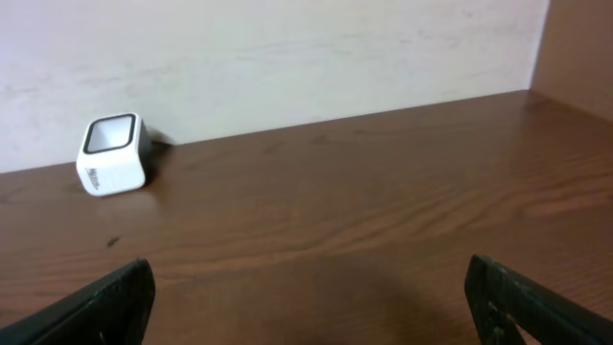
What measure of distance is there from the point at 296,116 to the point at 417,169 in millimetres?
260

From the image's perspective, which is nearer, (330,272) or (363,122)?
(330,272)

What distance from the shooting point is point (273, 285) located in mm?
295

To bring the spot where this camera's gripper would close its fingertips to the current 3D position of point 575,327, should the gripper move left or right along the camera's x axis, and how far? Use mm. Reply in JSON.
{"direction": "right", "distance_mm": 51}

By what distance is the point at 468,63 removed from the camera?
587 millimetres

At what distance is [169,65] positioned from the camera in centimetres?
52.6

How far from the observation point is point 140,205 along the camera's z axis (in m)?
0.44

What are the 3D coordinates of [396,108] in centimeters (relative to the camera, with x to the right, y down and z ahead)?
(18.3, -12.4, 61.6)

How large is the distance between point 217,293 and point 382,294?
0.499 feet

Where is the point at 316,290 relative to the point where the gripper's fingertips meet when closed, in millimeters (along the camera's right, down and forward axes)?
(12, 75, 189)

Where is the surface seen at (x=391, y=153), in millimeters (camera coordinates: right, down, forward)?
(135, -27, 478)

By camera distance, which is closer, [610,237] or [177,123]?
[610,237]

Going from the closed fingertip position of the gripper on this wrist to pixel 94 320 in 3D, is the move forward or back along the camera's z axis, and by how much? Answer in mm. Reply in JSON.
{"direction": "back", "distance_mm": 24}

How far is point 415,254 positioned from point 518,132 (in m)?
0.33

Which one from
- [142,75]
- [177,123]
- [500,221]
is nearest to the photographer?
[500,221]

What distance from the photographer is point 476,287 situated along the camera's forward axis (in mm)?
90

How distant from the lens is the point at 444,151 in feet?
1.53

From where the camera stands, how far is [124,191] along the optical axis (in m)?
0.47

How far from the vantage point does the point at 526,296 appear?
69 mm

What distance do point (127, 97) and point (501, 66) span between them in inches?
27.57

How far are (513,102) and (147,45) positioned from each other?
670mm

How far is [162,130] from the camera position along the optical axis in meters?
0.58

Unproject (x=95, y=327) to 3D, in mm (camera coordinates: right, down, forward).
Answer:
(-48, 36, 71)

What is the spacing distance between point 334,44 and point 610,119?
45.5cm

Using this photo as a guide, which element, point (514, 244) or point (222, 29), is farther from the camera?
point (222, 29)

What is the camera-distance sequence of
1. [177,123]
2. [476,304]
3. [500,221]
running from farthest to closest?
[177,123]
[500,221]
[476,304]

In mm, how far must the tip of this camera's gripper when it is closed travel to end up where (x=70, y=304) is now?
58
